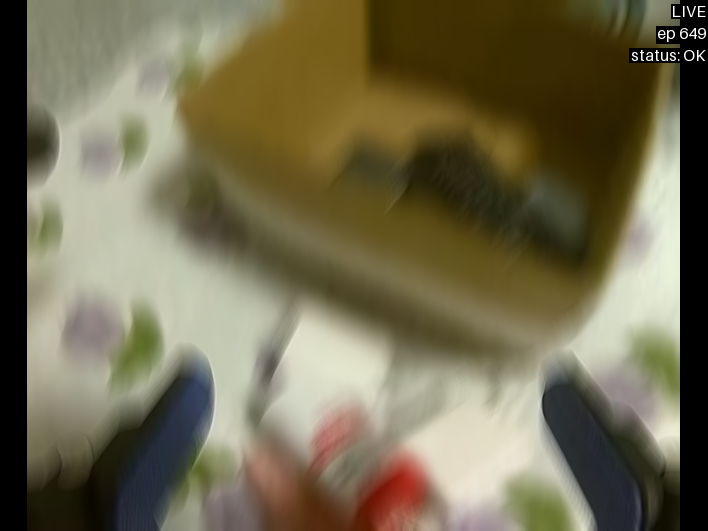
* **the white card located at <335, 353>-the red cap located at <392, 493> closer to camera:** The red cap.
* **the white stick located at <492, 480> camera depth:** 7.2 inches.
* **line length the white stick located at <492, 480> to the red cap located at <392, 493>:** 2.1 inches.
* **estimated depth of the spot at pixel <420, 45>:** 12.5 inches.
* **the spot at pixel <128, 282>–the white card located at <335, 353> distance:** 5.6 inches.
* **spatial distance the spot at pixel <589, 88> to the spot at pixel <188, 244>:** 11.2 inches.
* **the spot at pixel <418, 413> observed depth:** 9.0 inches.
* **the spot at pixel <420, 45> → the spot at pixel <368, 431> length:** 10.7 inches.
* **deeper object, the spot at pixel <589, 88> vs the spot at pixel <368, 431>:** The spot at pixel <589, 88>.
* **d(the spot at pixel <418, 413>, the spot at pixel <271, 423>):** 3.0 inches.
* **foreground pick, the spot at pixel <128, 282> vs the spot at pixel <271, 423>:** The spot at pixel <271, 423>.
